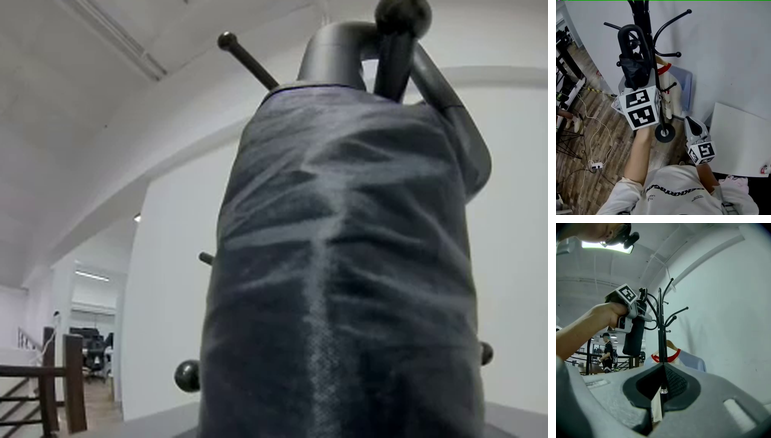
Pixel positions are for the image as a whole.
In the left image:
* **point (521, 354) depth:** 23.9 centimeters
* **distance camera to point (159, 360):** 79.6 centimeters
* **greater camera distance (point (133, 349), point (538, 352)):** Point (133, 349)
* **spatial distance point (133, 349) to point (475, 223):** 136.8 centimeters
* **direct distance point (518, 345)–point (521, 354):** 2.2 centimeters
